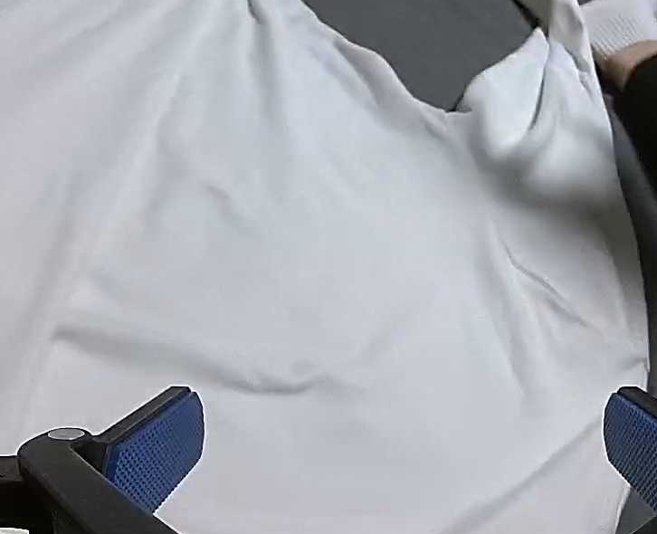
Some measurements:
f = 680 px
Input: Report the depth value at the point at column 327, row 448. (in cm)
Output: 24.3 cm
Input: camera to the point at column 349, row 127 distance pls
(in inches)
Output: 14.8 in
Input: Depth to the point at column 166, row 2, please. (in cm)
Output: 40.8 cm
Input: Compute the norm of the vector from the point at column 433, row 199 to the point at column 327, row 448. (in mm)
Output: 161 mm
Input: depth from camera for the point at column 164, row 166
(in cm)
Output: 31.4 cm
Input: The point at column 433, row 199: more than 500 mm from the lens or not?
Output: no
